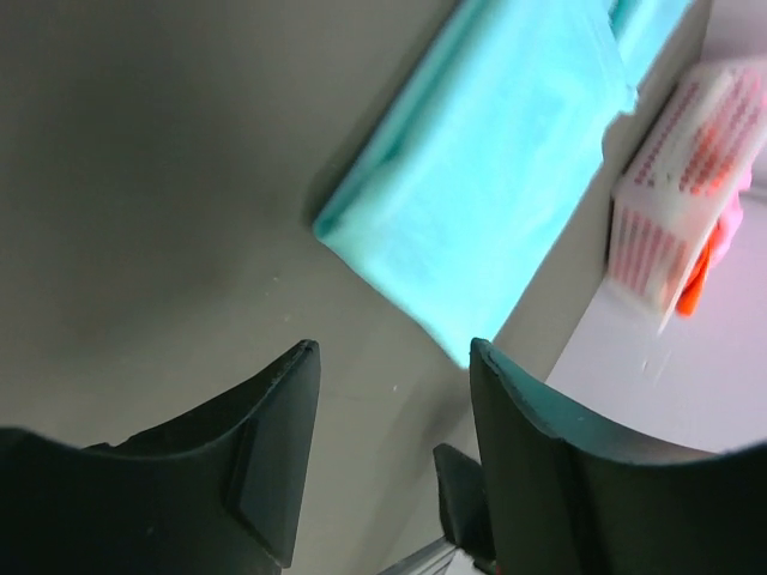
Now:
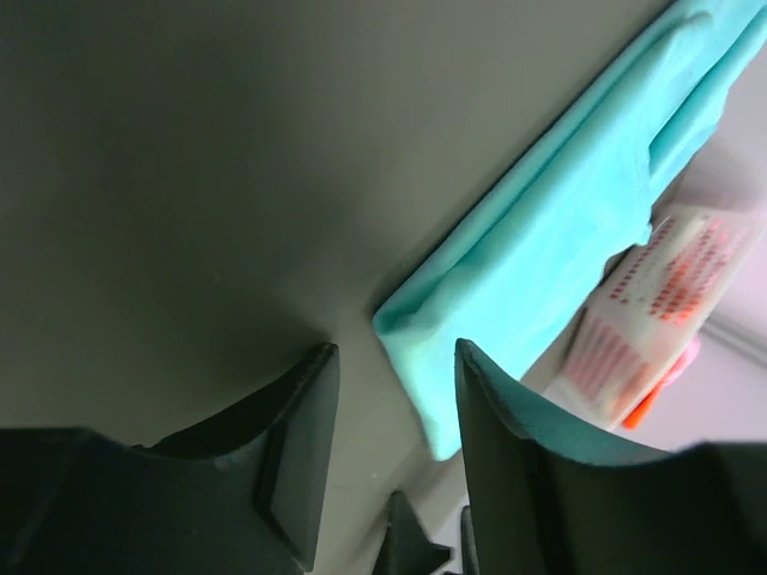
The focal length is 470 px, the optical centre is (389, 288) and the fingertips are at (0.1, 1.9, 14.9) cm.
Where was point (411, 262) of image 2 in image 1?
[337, 169]
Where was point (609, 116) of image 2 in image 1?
out of view
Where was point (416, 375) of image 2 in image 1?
[374, 269]
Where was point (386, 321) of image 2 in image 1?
[325, 226]
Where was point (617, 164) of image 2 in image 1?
[566, 26]
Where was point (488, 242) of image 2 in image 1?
[411, 133]
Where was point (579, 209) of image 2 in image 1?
[534, 84]
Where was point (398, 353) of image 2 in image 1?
[348, 253]
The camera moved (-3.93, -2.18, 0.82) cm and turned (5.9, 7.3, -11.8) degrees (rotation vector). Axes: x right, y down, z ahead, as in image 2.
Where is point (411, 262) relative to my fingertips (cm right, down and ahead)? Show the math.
Same point in image 1: (337, 169)
Lens distortion: small
Corrected for the turn = (337, 169) rotated by (-5.9, -7.3, 11.8) degrees = (298, 203)
Parallax in x = 298 - 411 = -113 px
Pixels from centre = 298 - 389 = -91 px
Depth = (focal length * move right - pixels from centre * move ahead) / parallax = (470 * (-3.93) - (-91) * 0.82) / (-113) = (-1847.1 - (-74.62)) / (-113) = -1772.48 / (-113) = 15.7 cm
Right of the camera = (x - centre x) * depth / focal length = (411 - 389) * 15.7 / 470 = 0.7 cm
Down from the camera = (y - centre y) * depth / focal length = (262 - 288) * 15.7 / 470 = -0.9 cm
Offset = (right, down, depth) - fingertips = (0.7, -0.9, 15.7) - (0.1, 1.9, 14.9) = (0.6, -2.8, 0.8) cm
If I closed now, would that point be between the fingertips? no
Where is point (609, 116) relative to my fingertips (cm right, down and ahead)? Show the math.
Same point in image 1: out of view, so can't triangulate
Estimated depth ≈ 18.2 cm
Right of the camera = (x - centre x) * depth / focal length = (609 - 389) * 18.2 / 470 = 8.5 cm
Down from the camera = (y - centre y) * depth / focal length = (116 - 288) * 18.2 / 470 = -6.7 cm
Offset = (right, down, depth) - fingertips = (8.5, -6.7, 18.2) - (0.1, 1.9, 14.9) = (8.4, -8.6, 3.3) cm
If I closed now, would that point be between the fingertips? no
